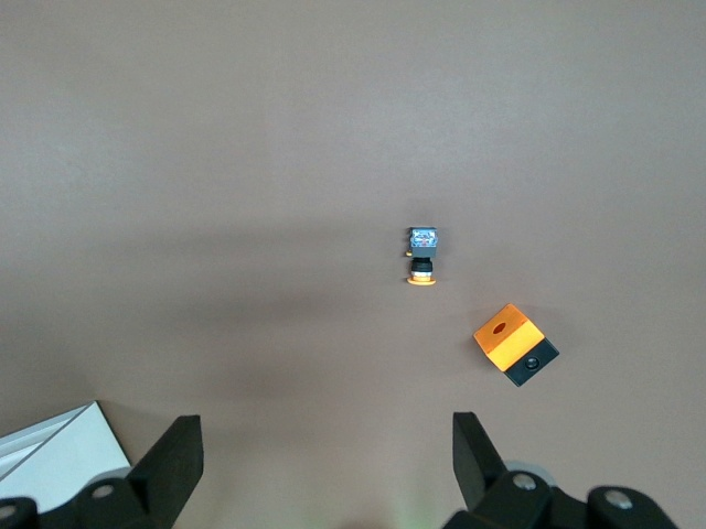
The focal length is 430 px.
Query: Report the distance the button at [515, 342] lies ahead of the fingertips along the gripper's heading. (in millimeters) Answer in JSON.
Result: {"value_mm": 373}
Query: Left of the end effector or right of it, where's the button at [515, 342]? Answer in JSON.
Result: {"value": "right"}
